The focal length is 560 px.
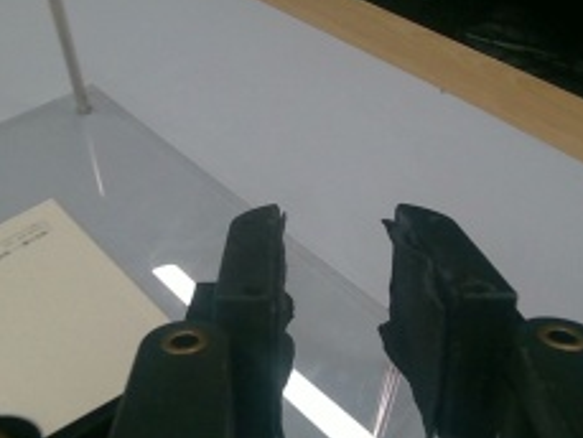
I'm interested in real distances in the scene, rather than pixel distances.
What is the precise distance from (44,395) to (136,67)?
0.215 meters

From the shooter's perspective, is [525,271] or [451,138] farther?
[451,138]

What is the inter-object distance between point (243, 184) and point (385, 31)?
22.9 cm

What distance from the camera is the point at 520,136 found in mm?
314

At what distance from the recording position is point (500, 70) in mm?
403

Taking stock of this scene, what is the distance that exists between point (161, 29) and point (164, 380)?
0.354 meters

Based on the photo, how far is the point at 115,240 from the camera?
0.241m

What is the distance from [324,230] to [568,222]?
120 millimetres

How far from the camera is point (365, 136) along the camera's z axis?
305 millimetres

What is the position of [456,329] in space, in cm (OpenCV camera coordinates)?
(2.2, 1.5, 7.5)

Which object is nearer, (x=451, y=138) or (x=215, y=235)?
(x=215, y=235)

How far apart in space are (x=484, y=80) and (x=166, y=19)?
22.8 cm

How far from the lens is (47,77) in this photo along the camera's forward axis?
32.7cm

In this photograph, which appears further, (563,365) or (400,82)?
(400,82)

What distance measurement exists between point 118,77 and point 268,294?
0.955 ft

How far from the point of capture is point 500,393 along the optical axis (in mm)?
77

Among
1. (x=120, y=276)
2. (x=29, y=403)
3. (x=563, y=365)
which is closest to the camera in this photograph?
(x=563, y=365)

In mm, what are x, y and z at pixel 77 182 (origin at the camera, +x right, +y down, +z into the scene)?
(-103, -18, 266)

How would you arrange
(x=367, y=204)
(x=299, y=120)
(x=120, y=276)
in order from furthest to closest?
(x=299, y=120), (x=367, y=204), (x=120, y=276)

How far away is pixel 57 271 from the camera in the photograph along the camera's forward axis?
0.746ft

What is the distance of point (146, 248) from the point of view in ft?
0.786

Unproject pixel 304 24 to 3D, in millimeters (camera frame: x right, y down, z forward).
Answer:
(9, -139, 393)

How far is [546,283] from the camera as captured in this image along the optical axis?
239 millimetres
